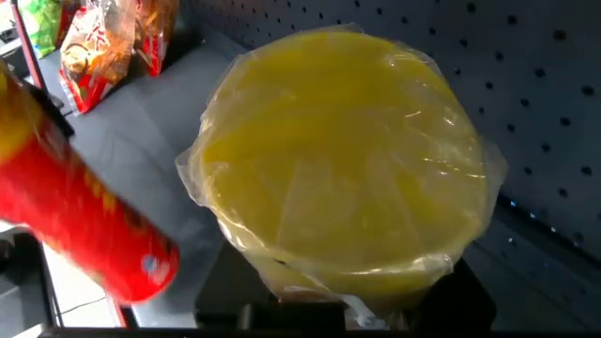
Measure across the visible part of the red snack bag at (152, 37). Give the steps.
True size ≈ 5.8 cm
Endpoints: (135, 37), (170, 38)
Apparent size = √((170 − 135)² + (38 − 37)²) = 35 px
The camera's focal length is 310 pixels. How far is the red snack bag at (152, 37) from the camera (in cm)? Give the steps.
Depth = focal length × true size ÷ apparent size = 310 × 5.8 ÷ 35 = 51.4 cm
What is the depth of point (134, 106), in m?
0.503
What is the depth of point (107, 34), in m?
0.498
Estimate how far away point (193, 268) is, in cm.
32.0
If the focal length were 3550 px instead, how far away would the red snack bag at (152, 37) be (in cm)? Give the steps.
Depth = focal length × true size ÷ apparent size = 3550 × 5.8 ÷ 35 = 588.3 cm
